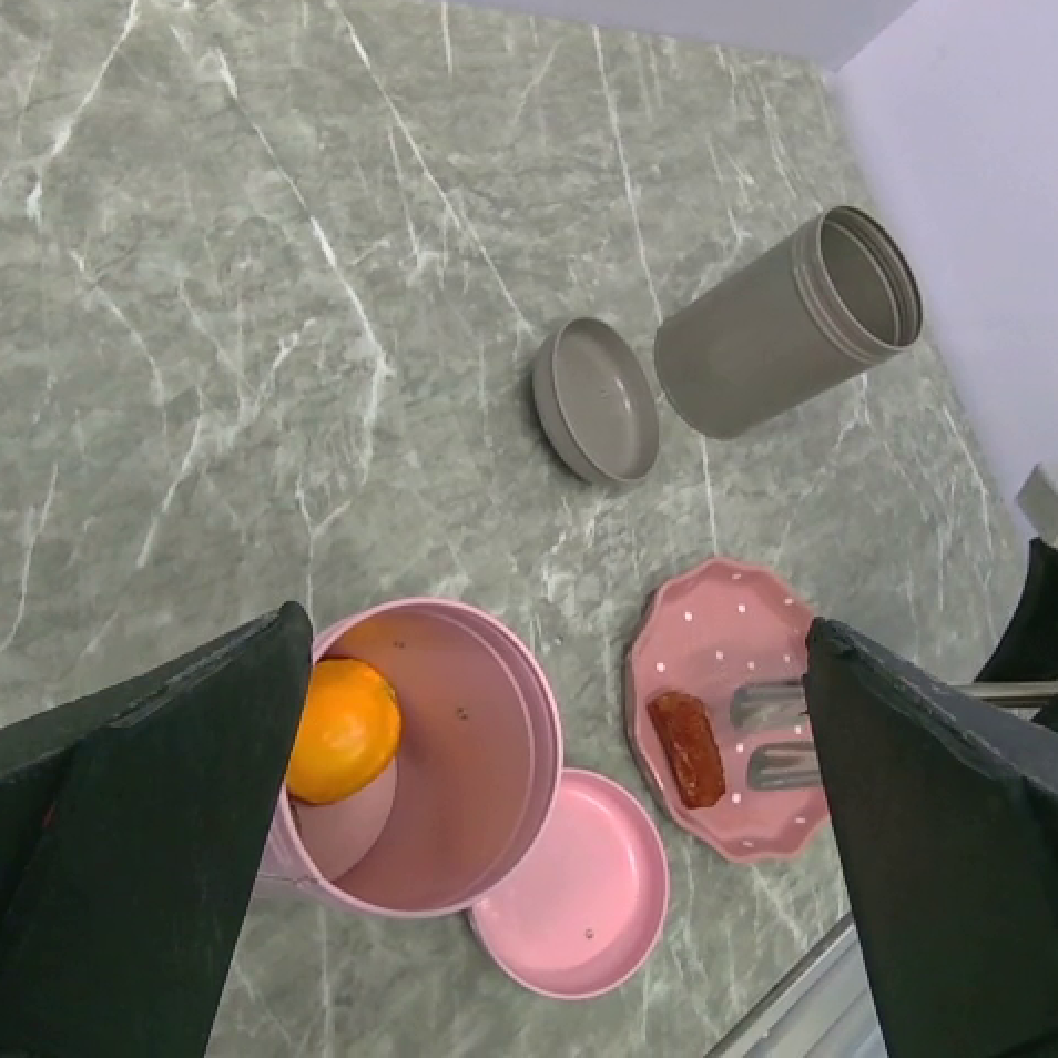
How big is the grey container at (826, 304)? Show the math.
Physical size: about 18.3 cm
Edges: (661, 384), (903, 262)
Size in the image = sqrt((903 - 661)^2 + (384 - 262)^2) = 271 px
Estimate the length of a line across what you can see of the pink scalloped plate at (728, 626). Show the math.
Physical size: about 19.1 cm
Edges: (711, 560), (734, 861)
Size in the image = sqrt((734 - 711)^2 + (861 - 560)^2) = 302 px
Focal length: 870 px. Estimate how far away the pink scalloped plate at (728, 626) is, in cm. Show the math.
Distance from the camera = focal length * physical size / size in the image = 870 * 19.1 / 302 = 55.0 cm
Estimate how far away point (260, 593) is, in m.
0.42
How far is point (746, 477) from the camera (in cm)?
66.2
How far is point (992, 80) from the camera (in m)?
0.85
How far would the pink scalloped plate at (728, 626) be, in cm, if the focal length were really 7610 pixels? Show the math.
Distance from the camera = focal length * physical size / size in the image = 7610 * 19.1 / 302 = 481.3 cm
